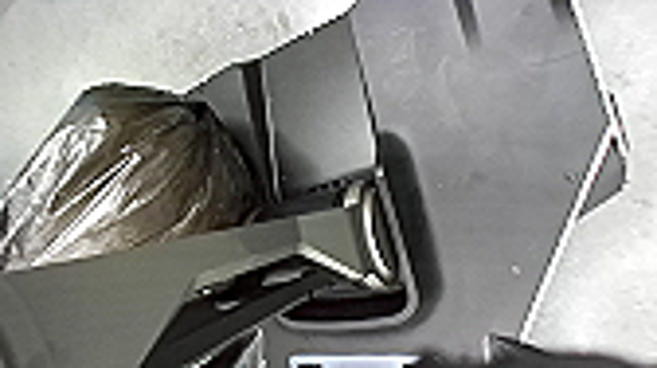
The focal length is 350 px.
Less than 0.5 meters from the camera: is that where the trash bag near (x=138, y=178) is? Yes
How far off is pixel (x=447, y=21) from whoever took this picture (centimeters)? Depth: 40.0 centimeters.
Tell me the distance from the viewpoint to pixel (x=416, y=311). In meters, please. 0.415 meters.
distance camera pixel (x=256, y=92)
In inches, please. Depth: 22.7 inches.
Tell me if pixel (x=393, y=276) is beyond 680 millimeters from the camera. No
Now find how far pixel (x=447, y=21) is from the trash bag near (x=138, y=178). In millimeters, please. About 381 millimeters, straight-line.
